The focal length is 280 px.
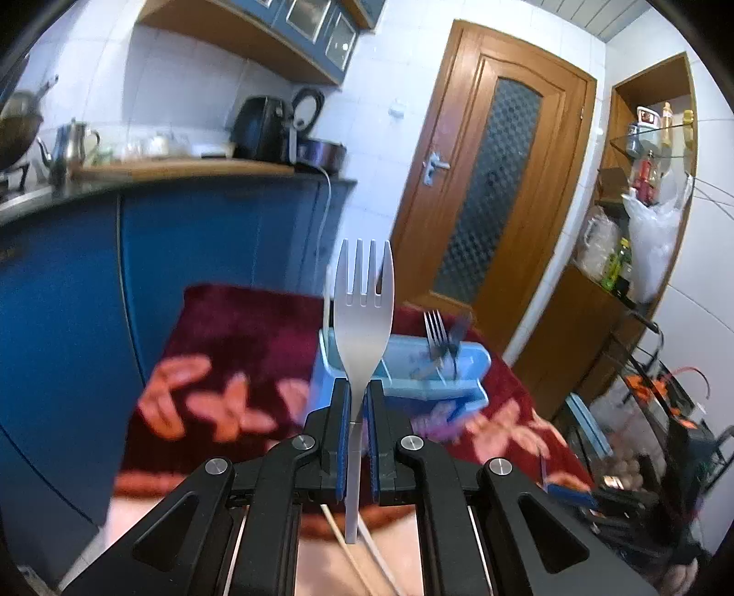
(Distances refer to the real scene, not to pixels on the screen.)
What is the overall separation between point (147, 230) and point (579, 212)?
1740 millimetres

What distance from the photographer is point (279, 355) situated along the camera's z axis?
14.63 inches

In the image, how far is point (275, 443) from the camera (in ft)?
0.85

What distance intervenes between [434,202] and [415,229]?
0.17 meters

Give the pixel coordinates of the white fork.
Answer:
(364, 317)

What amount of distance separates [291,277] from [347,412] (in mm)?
1134

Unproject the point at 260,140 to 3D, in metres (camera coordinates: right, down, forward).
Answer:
(-0.372, -0.642, 0.858)

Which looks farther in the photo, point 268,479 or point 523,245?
point 523,245

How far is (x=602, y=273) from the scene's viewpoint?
90.3 cm

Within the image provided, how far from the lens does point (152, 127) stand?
2.059ft

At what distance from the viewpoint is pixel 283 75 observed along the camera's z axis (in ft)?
3.46

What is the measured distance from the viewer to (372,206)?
143.9cm

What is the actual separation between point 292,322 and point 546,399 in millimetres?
1104

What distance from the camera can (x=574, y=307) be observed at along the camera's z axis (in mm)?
973

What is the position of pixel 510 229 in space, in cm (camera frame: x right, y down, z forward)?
(76.9, -43.2, 127.0)

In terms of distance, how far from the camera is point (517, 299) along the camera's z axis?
4.586ft

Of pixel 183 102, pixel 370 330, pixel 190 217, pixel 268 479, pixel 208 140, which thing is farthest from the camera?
pixel 208 140

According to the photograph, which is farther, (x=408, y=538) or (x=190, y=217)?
(x=190, y=217)
